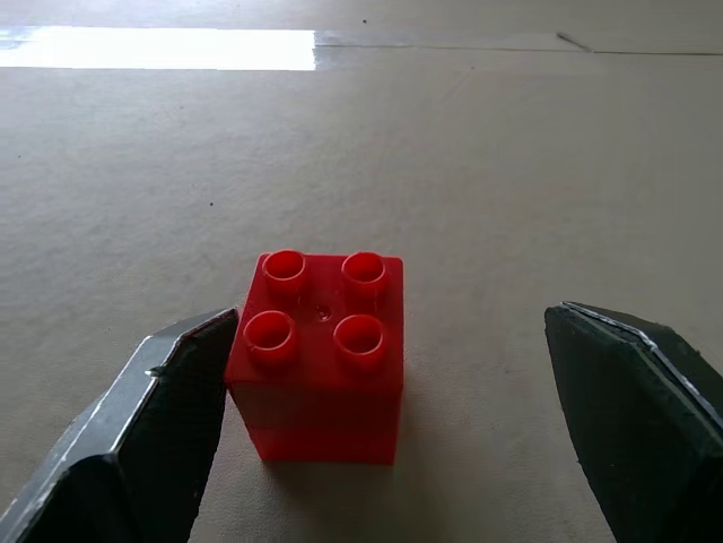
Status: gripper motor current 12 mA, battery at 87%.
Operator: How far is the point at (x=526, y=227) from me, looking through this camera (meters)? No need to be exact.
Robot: 0.15 meters
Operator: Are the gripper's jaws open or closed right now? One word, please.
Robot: Open
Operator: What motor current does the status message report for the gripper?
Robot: 12 mA
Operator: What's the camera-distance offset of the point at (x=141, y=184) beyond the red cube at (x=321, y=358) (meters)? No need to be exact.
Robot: 0.09 meters
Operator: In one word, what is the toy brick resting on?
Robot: Tabletop
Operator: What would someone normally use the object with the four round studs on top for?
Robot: It is a toy building brick, used for snapping together with other bricks to build things.
